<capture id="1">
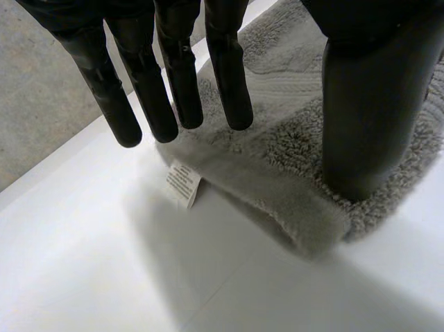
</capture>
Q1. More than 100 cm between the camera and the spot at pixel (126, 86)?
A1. no

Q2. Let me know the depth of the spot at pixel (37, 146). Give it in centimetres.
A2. The camera is 52.5 cm from the spot at pixel (37, 146).

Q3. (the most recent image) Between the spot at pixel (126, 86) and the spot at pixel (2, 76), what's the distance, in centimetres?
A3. About 20.9 cm.

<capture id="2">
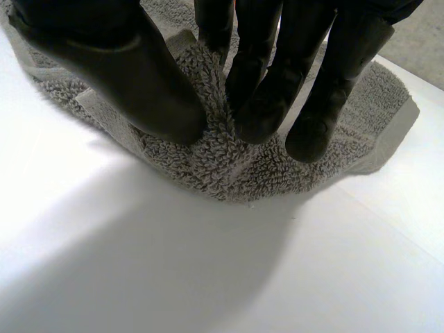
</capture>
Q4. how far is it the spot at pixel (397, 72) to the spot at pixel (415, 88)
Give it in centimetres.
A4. About 6.7 cm, straight-line.

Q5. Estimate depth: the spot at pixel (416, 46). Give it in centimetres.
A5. Roughly 54.8 cm from the viewpoint.

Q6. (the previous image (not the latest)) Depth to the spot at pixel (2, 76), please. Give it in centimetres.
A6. 47.2 cm or so.

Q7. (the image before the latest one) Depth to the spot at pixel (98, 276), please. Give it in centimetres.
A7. About 21.1 cm.

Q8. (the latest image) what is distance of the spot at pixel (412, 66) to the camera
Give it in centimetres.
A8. About 56.4 cm from the camera.

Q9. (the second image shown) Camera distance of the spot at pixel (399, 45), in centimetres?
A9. It's about 56.4 cm away.

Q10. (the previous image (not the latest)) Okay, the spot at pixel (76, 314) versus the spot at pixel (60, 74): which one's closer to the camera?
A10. The spot at pixel (76, 314) is the nearer one.

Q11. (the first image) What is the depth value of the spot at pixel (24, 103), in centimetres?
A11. Roughly 49.7 cm from the viewpoint.

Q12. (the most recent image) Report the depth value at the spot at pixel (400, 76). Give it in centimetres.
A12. Around 52.7 cm.

